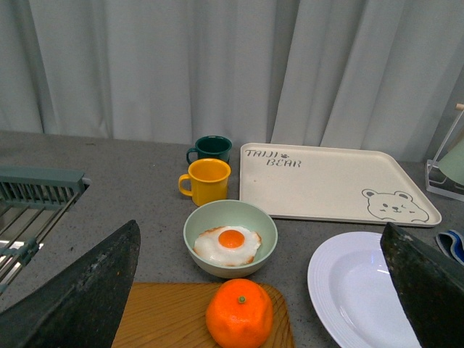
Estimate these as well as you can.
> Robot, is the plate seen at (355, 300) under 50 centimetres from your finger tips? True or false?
True
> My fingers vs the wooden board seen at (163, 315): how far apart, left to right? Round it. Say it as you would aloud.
Nine centimetres left
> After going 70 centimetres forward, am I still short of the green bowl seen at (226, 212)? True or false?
False
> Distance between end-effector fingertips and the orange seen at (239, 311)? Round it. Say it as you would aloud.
Twenty-three centimetres
